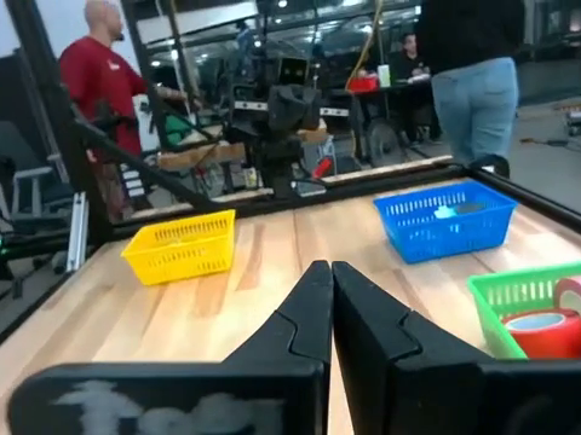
The range from the camera to the blue bin is 0.478 m.
Measured across, the blue bin comes to 0.153 m.
